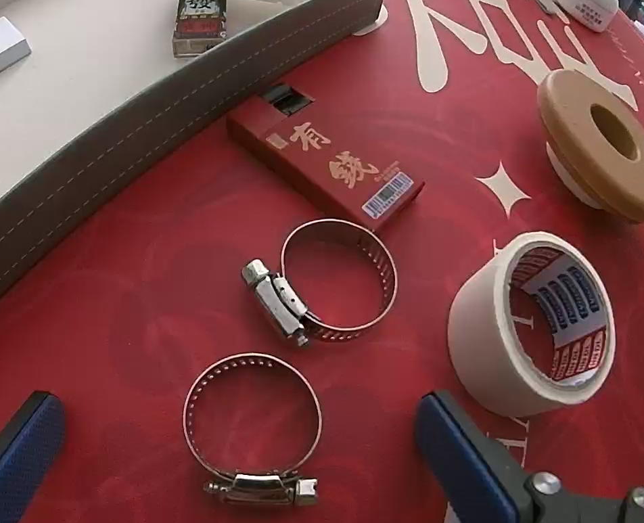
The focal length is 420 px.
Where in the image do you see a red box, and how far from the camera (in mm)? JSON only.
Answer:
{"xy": [327, 160], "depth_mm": 137}

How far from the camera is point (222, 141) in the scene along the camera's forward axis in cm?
14.6

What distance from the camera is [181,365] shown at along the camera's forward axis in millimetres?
110

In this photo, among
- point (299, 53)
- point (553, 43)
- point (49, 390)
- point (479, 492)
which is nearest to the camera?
point (479, 492)

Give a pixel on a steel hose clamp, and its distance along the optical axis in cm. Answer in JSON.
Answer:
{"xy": [251, 424], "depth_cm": 10.7}

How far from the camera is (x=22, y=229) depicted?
0.097 metres

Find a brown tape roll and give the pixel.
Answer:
(601, 147)

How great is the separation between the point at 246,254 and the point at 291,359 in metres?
0.036

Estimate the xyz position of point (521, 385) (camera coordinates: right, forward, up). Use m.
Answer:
(0.055, 0.099, -0.032)

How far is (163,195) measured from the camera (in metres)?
0.133

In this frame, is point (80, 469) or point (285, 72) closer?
point (80, 469)

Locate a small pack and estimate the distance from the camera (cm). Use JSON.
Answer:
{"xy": [198, 22], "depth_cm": 15.9}

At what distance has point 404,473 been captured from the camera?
0.108m

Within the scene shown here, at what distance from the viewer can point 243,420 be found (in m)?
0.107

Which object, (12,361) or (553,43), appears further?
(553,43)

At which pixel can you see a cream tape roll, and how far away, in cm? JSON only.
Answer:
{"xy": [530, 326], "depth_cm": 13.7}

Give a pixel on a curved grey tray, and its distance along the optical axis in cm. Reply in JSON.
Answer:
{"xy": [114, 153], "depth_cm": 11.2}

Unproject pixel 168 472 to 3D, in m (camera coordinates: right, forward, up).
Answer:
(-0.039, 0.097, -0.058)

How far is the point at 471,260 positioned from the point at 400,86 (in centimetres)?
8.8

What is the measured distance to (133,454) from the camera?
0.096 metres

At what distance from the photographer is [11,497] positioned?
6.1 centimetres

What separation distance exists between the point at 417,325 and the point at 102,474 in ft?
0.342

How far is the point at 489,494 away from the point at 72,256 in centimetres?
13.5
